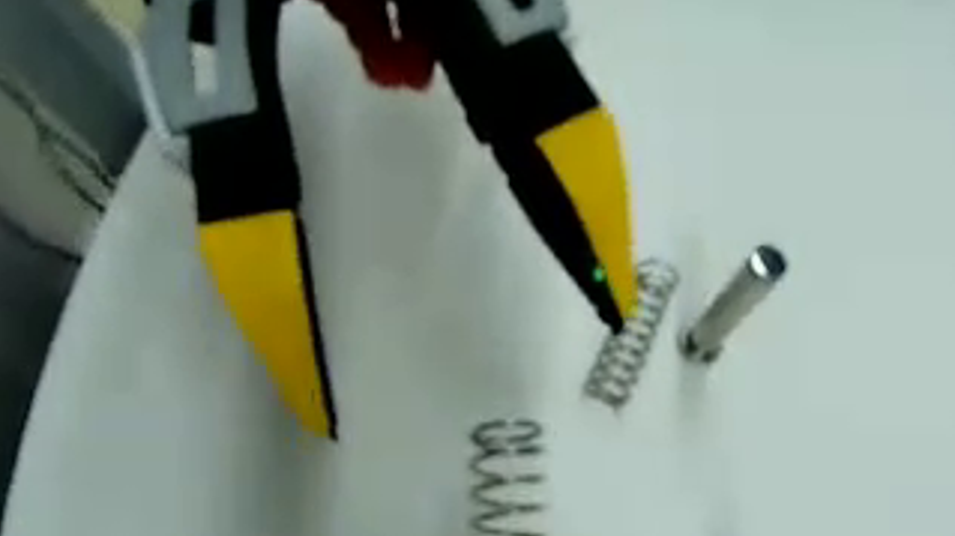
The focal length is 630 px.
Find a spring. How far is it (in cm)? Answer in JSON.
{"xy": [621, 354], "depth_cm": 20.8}
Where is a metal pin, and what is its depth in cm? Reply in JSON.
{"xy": [761, 270], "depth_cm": 16.5}
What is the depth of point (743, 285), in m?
0.17
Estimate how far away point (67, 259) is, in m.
0.26
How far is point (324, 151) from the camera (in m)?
0.24
